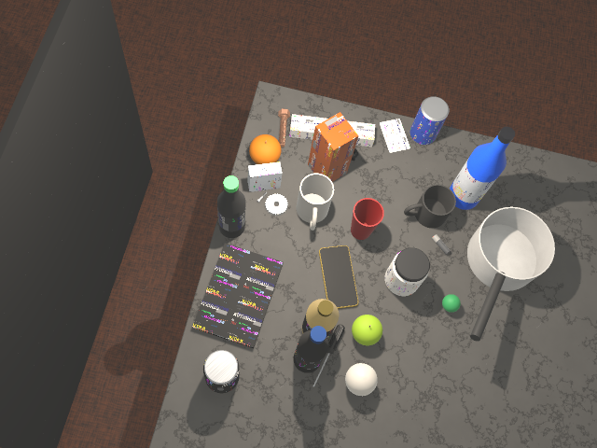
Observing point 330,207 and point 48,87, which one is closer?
point 48,87

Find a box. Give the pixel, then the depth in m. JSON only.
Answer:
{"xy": [332, 147], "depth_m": 1.522}

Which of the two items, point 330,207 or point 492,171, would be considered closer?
point 492,171

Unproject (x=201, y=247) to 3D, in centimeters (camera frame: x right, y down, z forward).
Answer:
(-32.4, 7.9, 237.8)

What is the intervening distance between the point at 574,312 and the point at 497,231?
248 millimetres

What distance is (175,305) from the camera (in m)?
2.30

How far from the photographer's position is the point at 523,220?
1.64m

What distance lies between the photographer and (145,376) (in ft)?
7.24

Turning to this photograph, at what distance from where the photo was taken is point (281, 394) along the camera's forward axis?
1502 mm

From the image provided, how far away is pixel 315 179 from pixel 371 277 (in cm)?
25.4

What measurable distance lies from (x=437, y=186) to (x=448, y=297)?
9.99 inches

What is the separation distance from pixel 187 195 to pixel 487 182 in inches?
46.79

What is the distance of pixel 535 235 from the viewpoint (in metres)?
1.64

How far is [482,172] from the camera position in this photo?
1524mm

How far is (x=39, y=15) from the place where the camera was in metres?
2.67

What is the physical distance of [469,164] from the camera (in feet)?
5.09

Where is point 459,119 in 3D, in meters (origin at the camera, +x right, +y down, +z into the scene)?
(0.594, -0.384, 2.644)

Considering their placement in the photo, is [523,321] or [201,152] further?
[201,152]

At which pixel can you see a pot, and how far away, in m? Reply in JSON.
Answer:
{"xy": [509, 253], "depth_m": 1.659}
